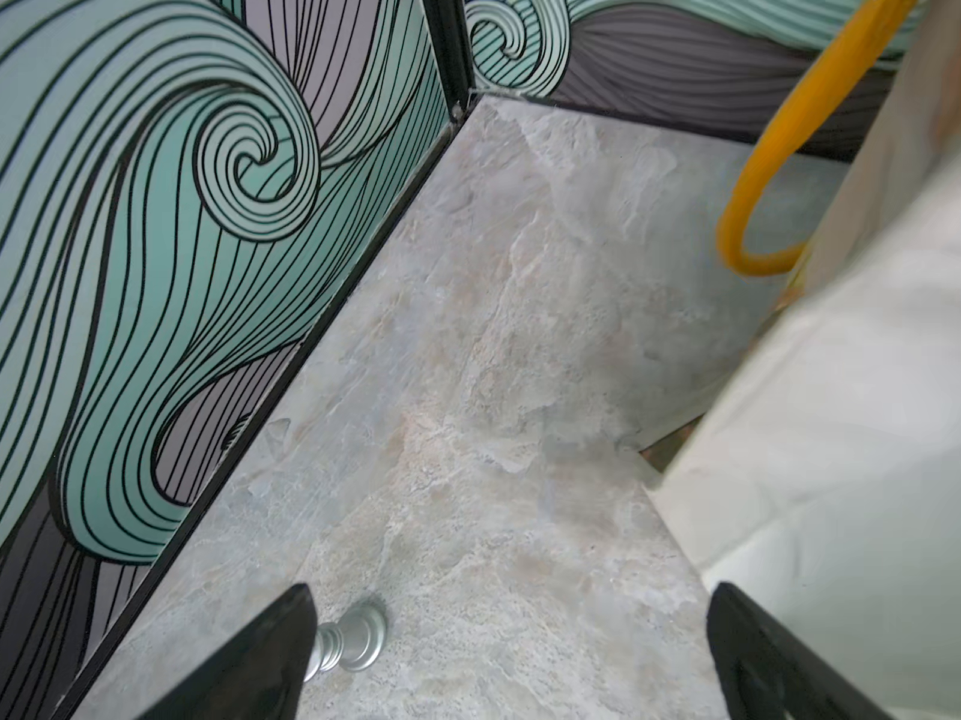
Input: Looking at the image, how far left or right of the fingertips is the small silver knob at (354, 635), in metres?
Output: The left-right offset of the small silver knob at (354, 635) with respect to the end effector is 0.092 metres left.
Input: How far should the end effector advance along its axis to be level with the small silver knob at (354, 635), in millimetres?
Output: Along the tool axis, the small silver knob at (354, 635) sits beyond the tool tip by 84 millimetres.
